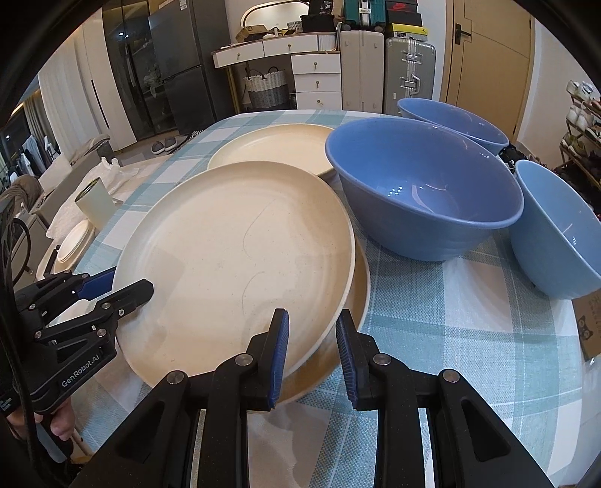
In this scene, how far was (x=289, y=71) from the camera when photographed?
153.5cm

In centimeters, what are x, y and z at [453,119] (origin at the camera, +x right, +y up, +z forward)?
(25.9, 25.1, 29.6)

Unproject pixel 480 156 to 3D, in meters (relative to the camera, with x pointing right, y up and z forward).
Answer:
(0.182, 0.109, 0.177)

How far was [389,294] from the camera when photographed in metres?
0.186

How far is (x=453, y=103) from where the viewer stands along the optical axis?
1.586 meters

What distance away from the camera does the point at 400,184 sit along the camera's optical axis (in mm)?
241

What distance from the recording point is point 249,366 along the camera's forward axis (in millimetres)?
71

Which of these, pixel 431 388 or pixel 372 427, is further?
pixel 372 427

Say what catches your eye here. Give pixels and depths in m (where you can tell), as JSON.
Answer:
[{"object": "cardboard box", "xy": [590, 323]}, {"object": "cream plate", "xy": [233, 255], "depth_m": 0.174}, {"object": "pale green cup", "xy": [94, 205]}]

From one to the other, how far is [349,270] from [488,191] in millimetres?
175

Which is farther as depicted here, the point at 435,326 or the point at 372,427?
the point at 435,326

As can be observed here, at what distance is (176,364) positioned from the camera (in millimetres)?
128

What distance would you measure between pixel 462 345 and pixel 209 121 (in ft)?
8.190

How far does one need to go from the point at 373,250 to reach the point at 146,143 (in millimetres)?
3313

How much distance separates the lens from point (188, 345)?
13.9cm

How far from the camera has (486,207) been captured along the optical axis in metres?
0.170

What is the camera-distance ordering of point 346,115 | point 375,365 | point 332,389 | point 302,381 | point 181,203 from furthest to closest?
point 346,115, point 181,203, point 332,389, point 302,381, point 375,365

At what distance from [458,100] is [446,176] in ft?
7.906
